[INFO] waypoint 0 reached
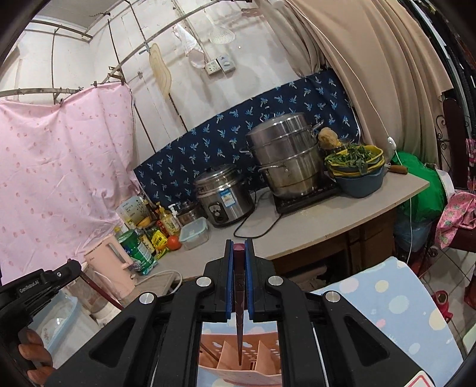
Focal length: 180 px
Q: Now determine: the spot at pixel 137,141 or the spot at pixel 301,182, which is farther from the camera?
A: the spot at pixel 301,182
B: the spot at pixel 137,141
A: B
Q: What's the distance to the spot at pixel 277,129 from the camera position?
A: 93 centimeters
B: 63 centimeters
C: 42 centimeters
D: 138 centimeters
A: B
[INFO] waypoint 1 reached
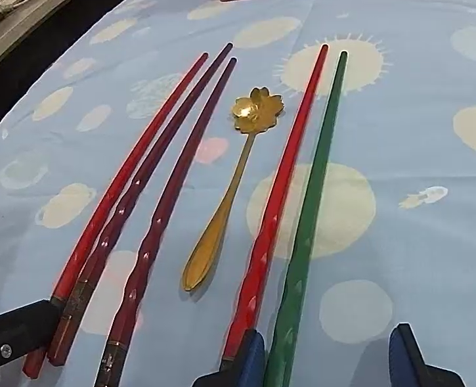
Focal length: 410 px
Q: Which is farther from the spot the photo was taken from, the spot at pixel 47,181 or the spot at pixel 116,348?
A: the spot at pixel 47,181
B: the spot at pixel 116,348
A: A
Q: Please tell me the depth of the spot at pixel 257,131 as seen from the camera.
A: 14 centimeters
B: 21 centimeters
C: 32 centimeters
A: B
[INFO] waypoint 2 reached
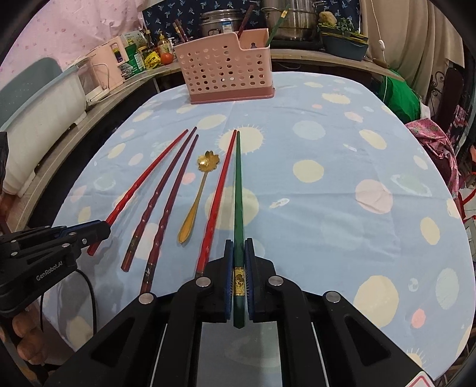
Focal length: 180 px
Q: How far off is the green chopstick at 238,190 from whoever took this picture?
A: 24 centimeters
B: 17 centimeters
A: B
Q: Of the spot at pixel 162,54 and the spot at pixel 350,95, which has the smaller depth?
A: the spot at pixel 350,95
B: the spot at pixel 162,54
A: A
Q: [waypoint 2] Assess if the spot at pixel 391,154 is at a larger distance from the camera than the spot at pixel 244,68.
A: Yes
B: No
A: B
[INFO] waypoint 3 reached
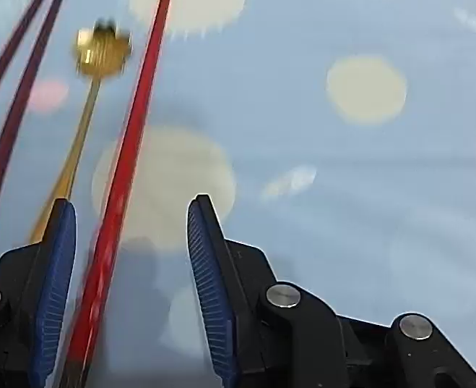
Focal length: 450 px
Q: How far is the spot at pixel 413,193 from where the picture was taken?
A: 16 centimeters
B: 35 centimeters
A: A
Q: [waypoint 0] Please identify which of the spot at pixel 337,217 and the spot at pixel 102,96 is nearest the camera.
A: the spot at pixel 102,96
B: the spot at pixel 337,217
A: B
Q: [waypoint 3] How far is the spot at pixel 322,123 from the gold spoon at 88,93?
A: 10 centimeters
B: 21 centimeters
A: A
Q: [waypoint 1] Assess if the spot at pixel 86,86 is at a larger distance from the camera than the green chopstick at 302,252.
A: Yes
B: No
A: A
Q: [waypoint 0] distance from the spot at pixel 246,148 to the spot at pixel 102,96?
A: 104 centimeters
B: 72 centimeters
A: A
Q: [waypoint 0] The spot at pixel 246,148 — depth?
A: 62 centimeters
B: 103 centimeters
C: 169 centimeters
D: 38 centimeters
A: B
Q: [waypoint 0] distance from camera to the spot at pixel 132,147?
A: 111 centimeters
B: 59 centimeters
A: A
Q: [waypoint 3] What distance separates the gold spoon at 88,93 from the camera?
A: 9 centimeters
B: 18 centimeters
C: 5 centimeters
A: B
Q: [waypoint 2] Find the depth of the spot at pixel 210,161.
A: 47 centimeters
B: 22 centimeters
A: B
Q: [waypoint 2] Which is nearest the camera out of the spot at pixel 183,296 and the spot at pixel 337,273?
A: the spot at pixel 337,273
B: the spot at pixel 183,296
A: B
